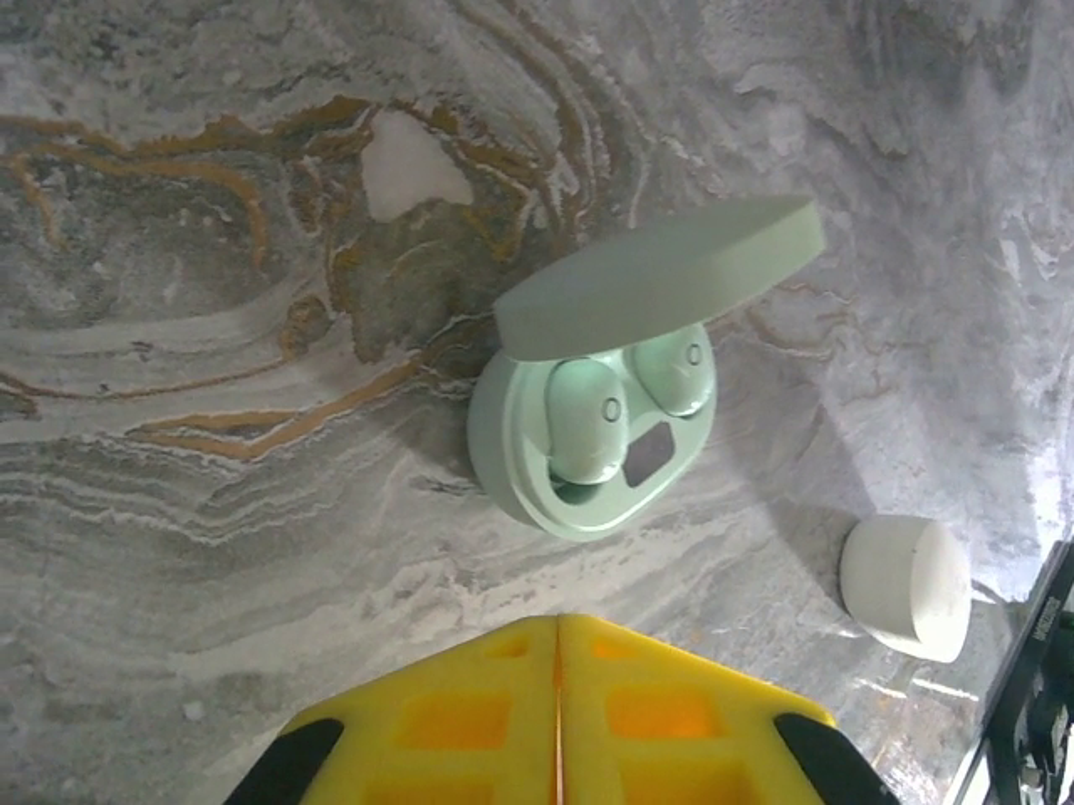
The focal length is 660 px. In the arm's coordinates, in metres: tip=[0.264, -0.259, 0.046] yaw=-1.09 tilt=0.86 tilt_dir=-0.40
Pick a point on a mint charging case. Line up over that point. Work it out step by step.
Mint charging case: at (514, 463)
Spot straight below the gripper: (437, 608)
Gap right in the image ≈ 0.004 m
Gap up in the image ≈ 0.026 m
Image right, in the arm's axes = (cos(yaw), sin(yaw)) = (cos(-1.09), sin(-1.09)) = (0.462, -0.887)
Image up, in the arm's axes = (-sin(yaw), cos(yaw)) = (0.887, 0.462)
Move = gap right × image right + gap up × image up = 0.004 × (0.462, -0.887) + 0.026 × (0.887, 0.462) = (0.025, 0.008) m
Goal = tip + move = (0.264, -0.259) + (0.025, 0.008) = (0.289, -0.251) m
Length of the move = √(0.025² + 0.008²) = 0.026 m
Lined up already (within 0.02 m)? 0.026 ≥ 0.02, so no
